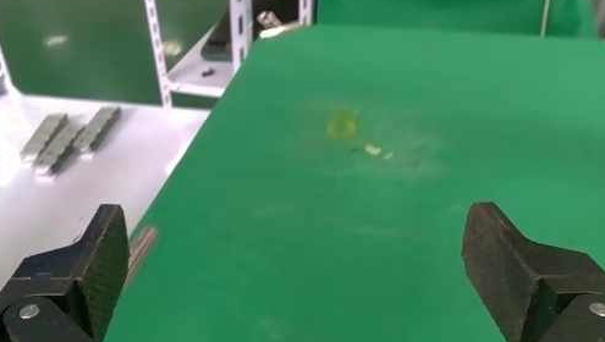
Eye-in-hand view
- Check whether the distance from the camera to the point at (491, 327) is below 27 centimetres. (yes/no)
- No.
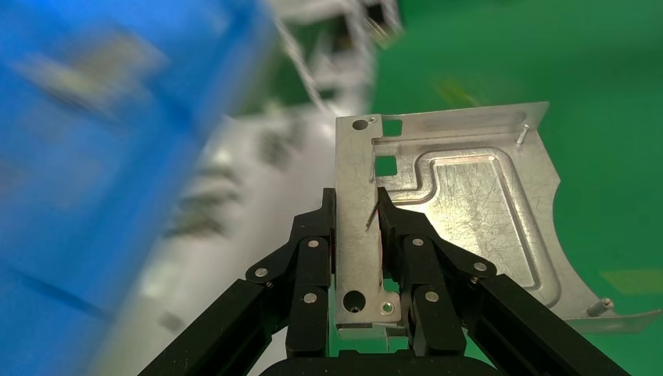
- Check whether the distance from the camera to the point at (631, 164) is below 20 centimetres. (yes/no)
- No.
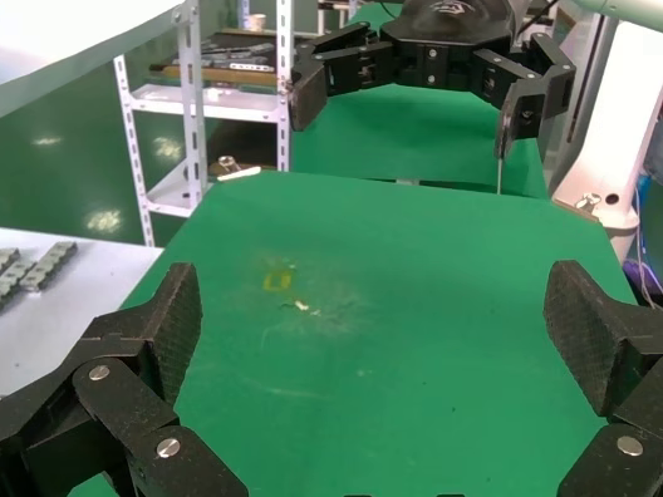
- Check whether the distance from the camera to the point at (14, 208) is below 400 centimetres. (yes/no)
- Yes.
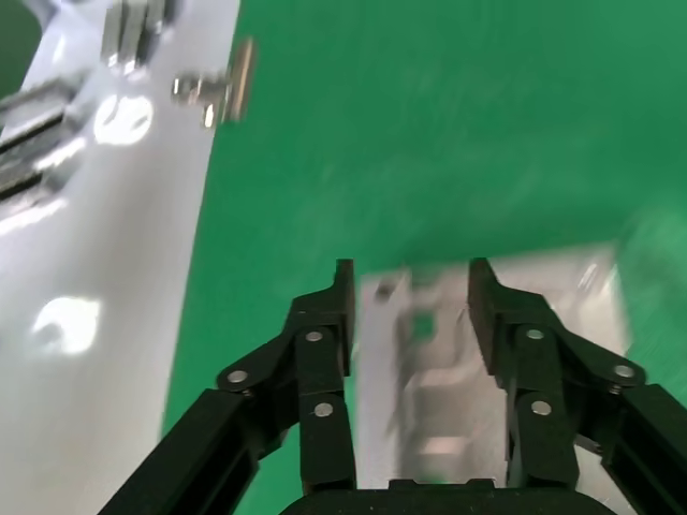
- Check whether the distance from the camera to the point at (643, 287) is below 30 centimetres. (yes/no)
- Yes.
